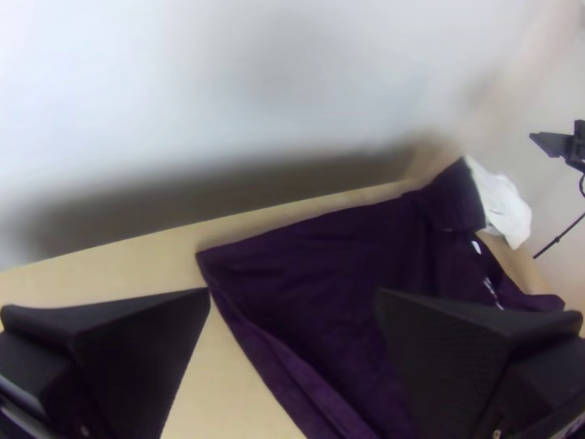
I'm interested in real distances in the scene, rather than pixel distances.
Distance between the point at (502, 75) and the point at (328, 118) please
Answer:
88.5 centimeters
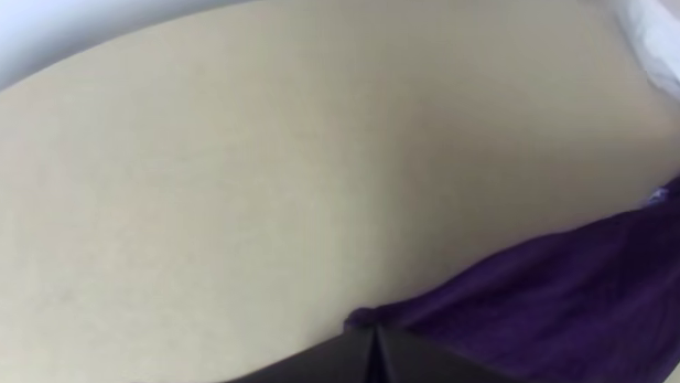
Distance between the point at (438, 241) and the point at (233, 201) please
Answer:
12.6 centimeters
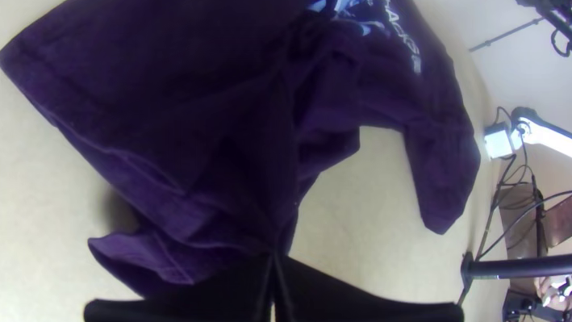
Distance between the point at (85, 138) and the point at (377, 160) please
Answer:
24.7 centimeters
